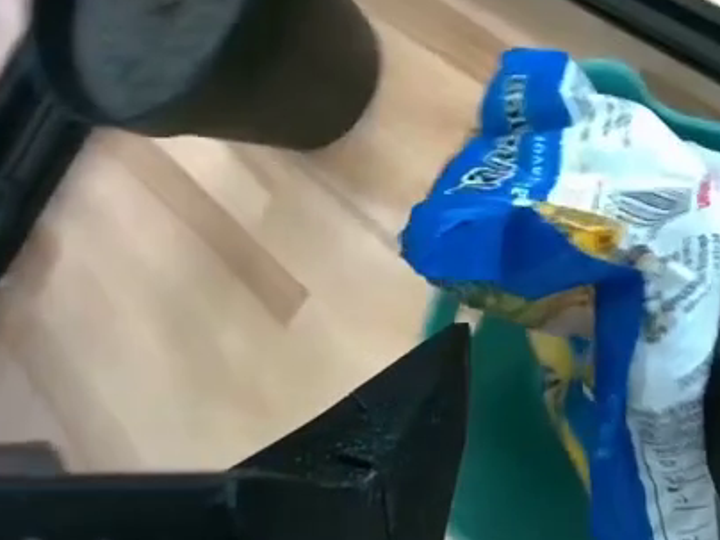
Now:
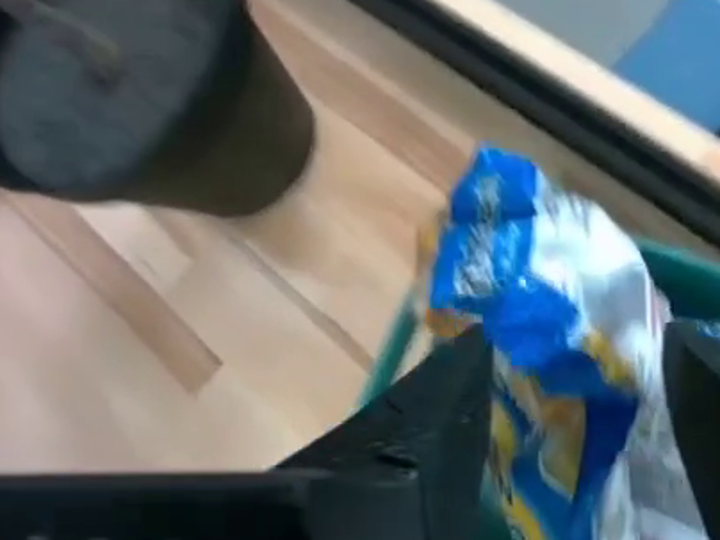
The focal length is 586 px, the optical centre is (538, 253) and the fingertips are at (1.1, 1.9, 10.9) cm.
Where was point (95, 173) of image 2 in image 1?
[158, 104]
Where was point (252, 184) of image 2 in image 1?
[320, 115]
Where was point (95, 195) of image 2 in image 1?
[164, 128]
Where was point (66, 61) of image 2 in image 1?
out of view
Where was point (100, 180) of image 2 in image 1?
[162, 111]
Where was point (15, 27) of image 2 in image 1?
out of view
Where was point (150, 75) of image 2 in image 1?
out of view
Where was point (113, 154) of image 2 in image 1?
[173, 81]
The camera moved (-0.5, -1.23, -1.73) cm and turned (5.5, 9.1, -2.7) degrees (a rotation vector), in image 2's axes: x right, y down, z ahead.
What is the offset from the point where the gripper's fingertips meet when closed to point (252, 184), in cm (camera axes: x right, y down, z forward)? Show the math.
Same point in image 1: (320, 115)
Lens distortion: small
Corrected for the turn = (320, 115) rotated by (-5.5, -9.1, 2.7) degrees = (218, 152)
Parallax in x = 218 − 252 = -34 px
Pixels from centre = 218 − 538 = -320 px
Depth = (focal length × move right − pixels from centre × move ahead) / parallax = (586 × (-0.5) − (-320) × (-1.73)) / (-34) = (-293 − 553.6) / (-34) = -846.6 / (-34) = 24.9 cm
Right of the camera = (x − centre x) × depth / focal length = (252 − 538) × 24.9 / 586 = -12.2 cm
Down from the camera = (y − centre y) × depth / focal length = (184 − 253) × 24.9 / 586 = -2.9 cm
Offset = (right, down, depth) − fingertips = (-12.2, -2.9, 24.9) − (1.1, 1.9, 10.9) = (-13.3, -4.8, 14.0) cm
If I closed now, would that point be between the fingertips? no
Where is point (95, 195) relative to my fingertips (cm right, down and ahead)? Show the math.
Same point in image 1: (164, 128)
Lens distortion: small
Corrected for the turn = (164, 128) rotated by (-5.5, -9.1, 2.7) degrees = (32, 152)
Parallax in x = 32 − 95 = -63 px
Pixels from centre = 32 − 538 = -506 px
Depth = (focal length × move right − pixels from centre × move ahead) / parallax = (586 × (-0.5) − (-506) × (-1.73)) / (-63) = (-293 − 875.38) / (-63) = -1168.38 / (-63) = 18.5 cm
Right of the camera ≈ -14.1 cm
Down from the camera ≈ -1.9 cm
Offset = (right, down, depth) − fingertips = (-14.1, -1.9, 18.5) − (1.1, 1.9, 10.9) = (-15.2, -3.8, 7.6) cm
If I closed now, would that point be between the fingertips? no
